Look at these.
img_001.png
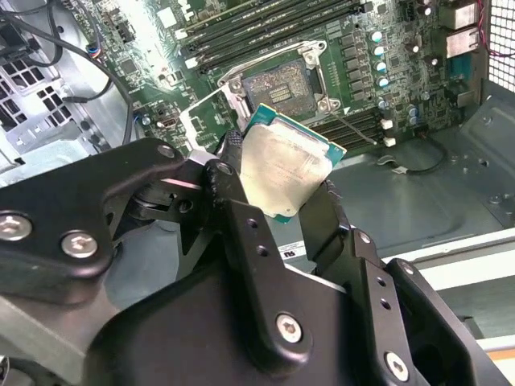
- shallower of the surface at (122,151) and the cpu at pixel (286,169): The surface at (122,151).
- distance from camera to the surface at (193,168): 0.12 meters.
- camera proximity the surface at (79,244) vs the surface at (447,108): The surface at (79,244).
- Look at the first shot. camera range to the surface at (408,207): 0.26 meters.
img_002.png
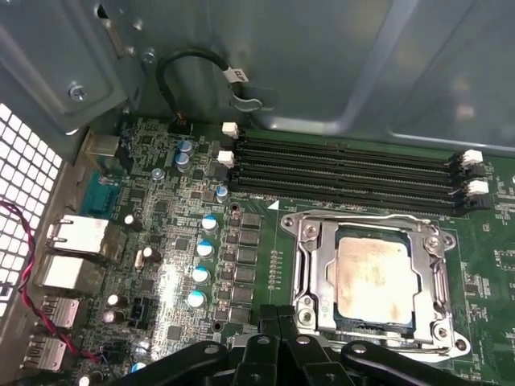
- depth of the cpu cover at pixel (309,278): 0.17 meters.
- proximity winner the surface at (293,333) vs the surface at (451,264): The surface at (293,333).
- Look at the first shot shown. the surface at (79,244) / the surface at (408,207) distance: 0.26 meters.
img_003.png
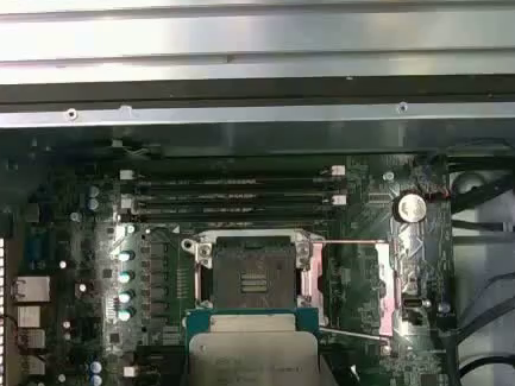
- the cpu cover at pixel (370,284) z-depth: 0.34 meters.
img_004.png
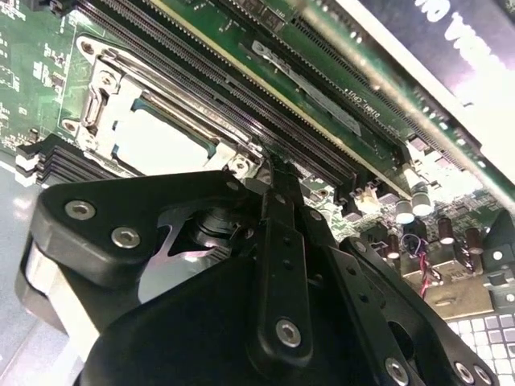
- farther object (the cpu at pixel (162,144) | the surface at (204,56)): The cpu at pixel (162,144).
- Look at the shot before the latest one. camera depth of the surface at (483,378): 0.35 meters.
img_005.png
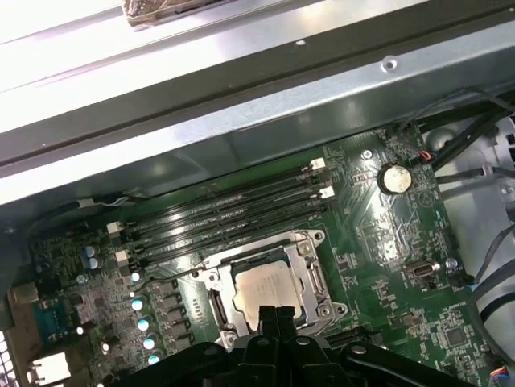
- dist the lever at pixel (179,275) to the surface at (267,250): 0.07 meters.
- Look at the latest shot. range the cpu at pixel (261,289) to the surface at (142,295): 0.09 meters.
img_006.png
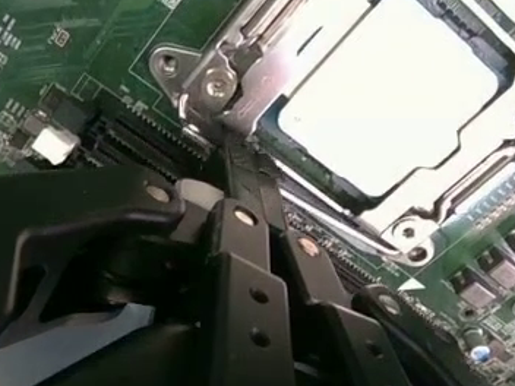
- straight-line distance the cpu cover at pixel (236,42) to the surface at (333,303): 0.07 meters.
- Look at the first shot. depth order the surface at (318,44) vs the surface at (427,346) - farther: The surface at (318,44).
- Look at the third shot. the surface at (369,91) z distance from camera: 0.20 meters.
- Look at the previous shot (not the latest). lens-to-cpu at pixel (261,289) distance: 0.22 meters.
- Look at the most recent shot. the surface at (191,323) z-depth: 0.09 meters.
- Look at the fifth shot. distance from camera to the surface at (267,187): 0.23 meters.
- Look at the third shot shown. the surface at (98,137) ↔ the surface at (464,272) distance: 0.28 meters.
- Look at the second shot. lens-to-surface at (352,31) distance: 0.14 meters.
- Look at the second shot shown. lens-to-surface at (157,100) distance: 0.19 meters.
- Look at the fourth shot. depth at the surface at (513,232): 0.15 meters.
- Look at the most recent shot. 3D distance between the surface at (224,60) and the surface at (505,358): 0.14 meters.
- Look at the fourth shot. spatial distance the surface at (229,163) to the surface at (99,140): 0.07 meters.
